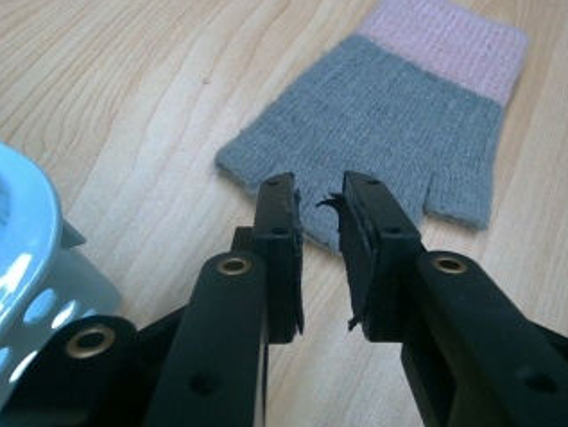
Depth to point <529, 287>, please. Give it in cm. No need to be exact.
Looks like 16cm.
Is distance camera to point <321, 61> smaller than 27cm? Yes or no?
yes
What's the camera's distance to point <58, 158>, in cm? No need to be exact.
About 17cm from the camera.
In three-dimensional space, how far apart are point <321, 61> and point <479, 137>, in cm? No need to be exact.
Best guess: 8cm.
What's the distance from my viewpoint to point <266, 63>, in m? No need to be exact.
The camera is 0.20m from point <266, 63>.
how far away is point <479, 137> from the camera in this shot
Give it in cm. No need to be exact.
Roughly 18cm.
